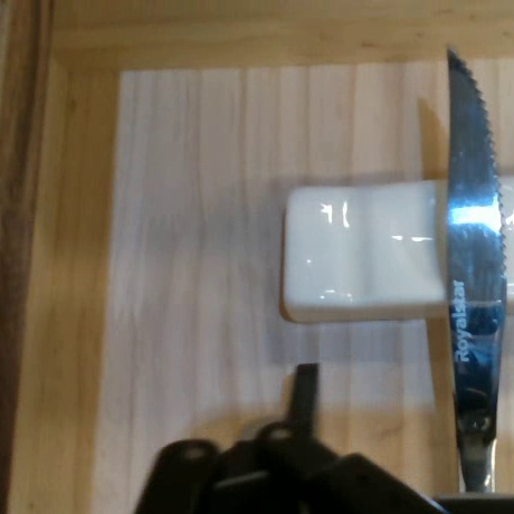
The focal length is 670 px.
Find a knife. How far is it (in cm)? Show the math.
Location: (473, 226)
Edges: (447, 271), (504, 269)
Size in pixels = sqrt((504 - 447)**2 + (271 - 269)**2) = 57 px
True size ~ 1.7 cm
Distance = focal length * true size / size in pixels = 670 * 1.7 / 57 = 20.0 cm
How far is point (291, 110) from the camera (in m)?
0.248
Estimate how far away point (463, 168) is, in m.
0.217
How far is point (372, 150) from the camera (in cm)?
24.2
